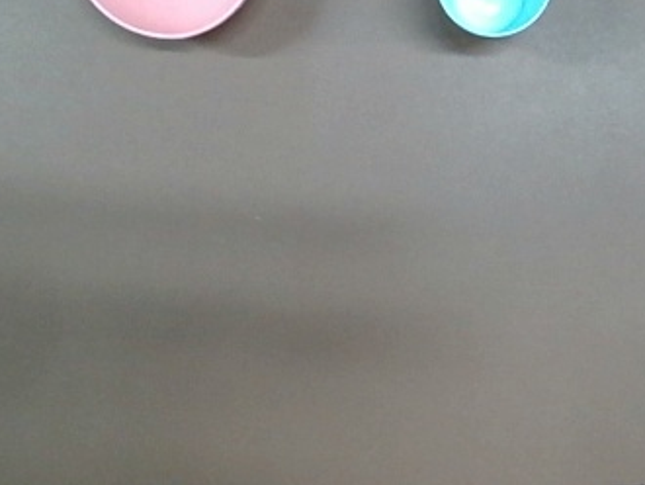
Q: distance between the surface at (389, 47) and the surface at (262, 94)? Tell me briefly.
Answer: 10.3 cm
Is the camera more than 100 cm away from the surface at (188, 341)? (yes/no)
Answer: No.
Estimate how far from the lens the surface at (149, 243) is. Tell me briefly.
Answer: Approximately 62.0 cm.
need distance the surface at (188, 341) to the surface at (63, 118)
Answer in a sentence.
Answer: I get 19.7 cm.
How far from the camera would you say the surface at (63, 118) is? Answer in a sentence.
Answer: I'd say 61.5 cm.
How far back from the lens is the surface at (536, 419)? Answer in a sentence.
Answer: The depth is 59.0 cm.
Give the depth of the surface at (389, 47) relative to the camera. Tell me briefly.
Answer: Estimated at 56.3 cm.
